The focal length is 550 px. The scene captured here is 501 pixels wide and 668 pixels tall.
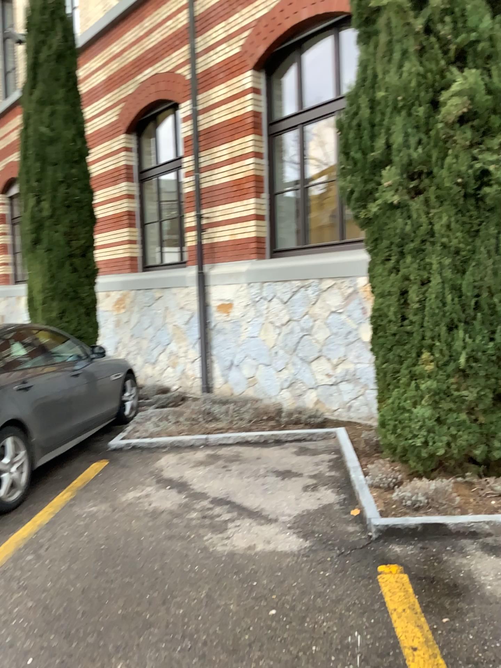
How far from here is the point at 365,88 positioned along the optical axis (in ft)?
11.8

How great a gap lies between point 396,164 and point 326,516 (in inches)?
88.8

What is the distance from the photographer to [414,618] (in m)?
2.27

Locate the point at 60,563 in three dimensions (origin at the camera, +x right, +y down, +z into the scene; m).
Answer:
(-1.09, 1.37, 3.19)

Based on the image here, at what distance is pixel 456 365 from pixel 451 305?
1.20 feet

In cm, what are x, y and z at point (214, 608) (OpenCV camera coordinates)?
(-17, 134, 263)

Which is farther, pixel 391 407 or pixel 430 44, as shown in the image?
pixel 391 407

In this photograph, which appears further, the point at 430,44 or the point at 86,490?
the point at 86,490

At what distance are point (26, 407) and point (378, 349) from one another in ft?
9.20

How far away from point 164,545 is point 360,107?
3033 mm

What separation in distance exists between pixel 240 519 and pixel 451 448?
4.72 ft

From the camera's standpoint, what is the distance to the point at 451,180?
318cm

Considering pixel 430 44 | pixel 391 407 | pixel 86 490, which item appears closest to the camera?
pixel 430 44

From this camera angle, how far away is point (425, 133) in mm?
3268

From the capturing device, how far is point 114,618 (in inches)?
102

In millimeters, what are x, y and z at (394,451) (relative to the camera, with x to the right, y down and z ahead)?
(977, 842, 3732)

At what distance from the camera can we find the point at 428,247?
3.33m

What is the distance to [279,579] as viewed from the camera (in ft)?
9.35

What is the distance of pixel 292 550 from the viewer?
124 inches

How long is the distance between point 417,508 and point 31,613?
87.2 inches

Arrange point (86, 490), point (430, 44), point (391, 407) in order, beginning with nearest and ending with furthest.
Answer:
point (430, 44) < point (391, 407) < point (86, 490)

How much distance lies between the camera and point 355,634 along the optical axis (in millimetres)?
2350
